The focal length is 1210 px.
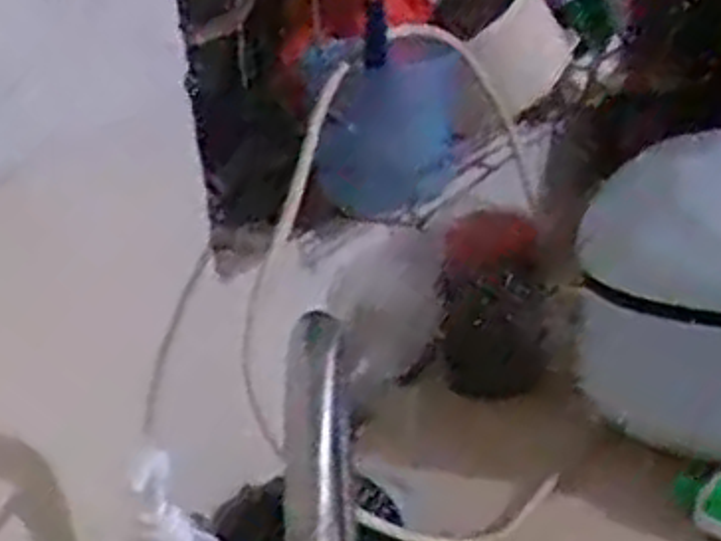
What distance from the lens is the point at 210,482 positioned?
73.4cm

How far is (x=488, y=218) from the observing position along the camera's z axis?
0.858m

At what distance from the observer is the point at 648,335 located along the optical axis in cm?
68.6

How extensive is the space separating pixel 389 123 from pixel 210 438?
0.229 m

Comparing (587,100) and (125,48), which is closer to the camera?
(125,48)

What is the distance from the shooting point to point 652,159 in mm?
882

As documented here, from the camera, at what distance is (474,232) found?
861mm

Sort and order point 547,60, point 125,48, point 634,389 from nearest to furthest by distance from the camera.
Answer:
point 125,48
point 634,389
point 547,60

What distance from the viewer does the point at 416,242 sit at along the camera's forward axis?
2.799 ft

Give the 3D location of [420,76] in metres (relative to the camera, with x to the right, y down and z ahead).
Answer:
(0.038, -0.122, 0.771)

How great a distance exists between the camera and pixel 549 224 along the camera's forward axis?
34.52 inches

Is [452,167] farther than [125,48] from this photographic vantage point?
Yes

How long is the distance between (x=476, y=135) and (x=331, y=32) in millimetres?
125

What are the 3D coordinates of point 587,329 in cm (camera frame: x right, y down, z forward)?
(13.9, 3.6, 73.6)

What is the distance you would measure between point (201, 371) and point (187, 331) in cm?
2.5

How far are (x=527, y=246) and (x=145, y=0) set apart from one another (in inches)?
14.04

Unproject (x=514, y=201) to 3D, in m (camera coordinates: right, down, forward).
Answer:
(0.108, -0.049, 0.854)

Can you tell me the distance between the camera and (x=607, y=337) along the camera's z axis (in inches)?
28.06

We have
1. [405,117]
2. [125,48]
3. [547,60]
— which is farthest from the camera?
[547,60]

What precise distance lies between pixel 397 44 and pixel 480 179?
12.8 cm

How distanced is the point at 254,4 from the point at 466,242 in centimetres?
22.2

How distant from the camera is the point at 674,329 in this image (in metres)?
0.673
